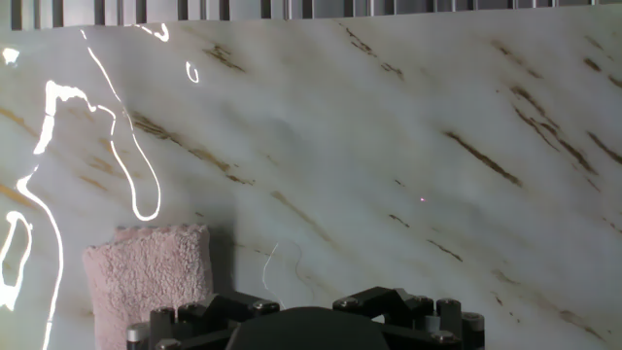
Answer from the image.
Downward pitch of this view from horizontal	89°
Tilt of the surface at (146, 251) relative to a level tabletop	9°
